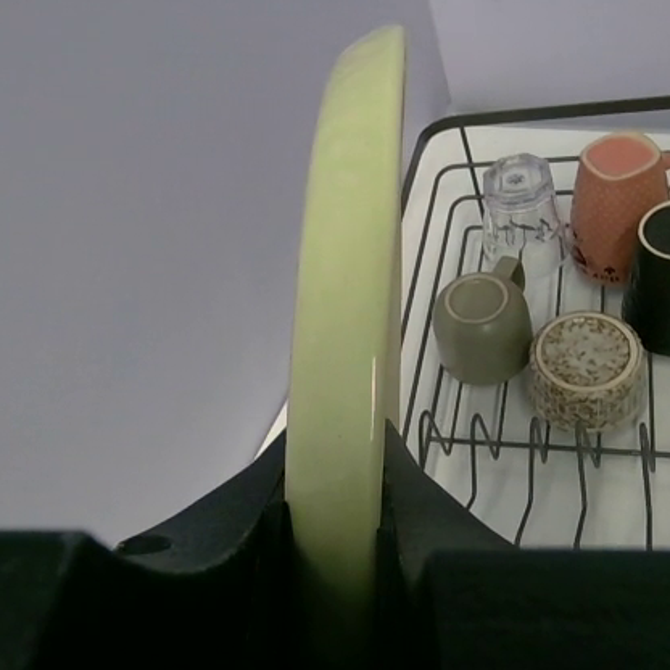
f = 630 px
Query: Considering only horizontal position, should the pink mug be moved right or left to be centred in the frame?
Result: Left.
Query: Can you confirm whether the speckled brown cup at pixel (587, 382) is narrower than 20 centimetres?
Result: Yes.
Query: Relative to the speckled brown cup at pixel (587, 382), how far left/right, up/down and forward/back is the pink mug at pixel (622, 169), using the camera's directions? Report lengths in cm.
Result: Right by 2.9 centimetres, up by 12.9 centimetres, forward by 2.1 centimetres.
